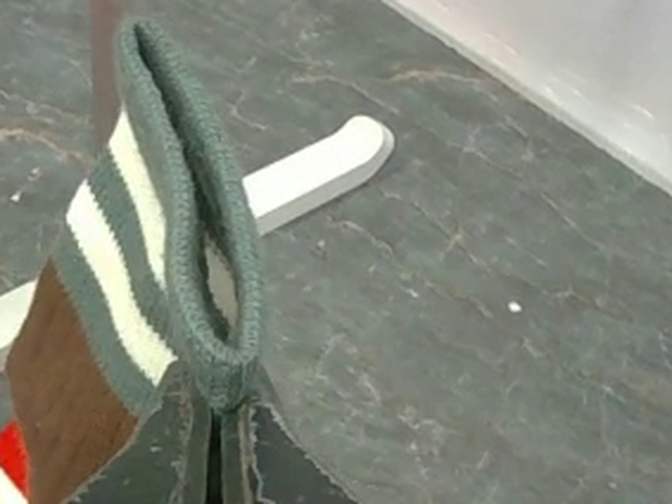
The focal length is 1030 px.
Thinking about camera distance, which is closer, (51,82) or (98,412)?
(98,412)

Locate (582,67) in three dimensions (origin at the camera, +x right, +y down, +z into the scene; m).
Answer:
(0.161, -0.121, 0.698)

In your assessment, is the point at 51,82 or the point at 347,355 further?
the point at 51,82

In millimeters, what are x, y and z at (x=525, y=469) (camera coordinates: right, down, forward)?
(89, 104, 501)

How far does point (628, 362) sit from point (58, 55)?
40.9cm

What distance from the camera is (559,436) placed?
517mm

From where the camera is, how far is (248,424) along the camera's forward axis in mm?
113

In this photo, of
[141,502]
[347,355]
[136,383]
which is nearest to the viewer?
[141,502]

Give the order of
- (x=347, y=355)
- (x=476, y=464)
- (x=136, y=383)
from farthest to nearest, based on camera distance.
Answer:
1. (x=347, y=355)
2. (x=476, y=464)
3. (x=136, y=383)

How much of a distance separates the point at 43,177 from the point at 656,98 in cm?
38.4

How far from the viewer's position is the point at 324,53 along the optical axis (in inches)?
28.25

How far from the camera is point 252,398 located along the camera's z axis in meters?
0.123

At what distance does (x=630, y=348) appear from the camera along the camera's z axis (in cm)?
56.4

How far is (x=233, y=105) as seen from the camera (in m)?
0.665

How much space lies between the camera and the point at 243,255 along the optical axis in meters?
0.133

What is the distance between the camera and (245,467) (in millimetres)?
99

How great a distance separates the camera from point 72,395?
7.56 inches

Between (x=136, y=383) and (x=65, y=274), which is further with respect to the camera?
(x=65, y=274)

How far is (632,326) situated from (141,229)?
0.459 m

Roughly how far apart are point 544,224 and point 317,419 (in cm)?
20.3

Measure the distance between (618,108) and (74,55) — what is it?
0.361m

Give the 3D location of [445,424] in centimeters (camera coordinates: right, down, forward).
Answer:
(5.2, 8.5, 51.3)
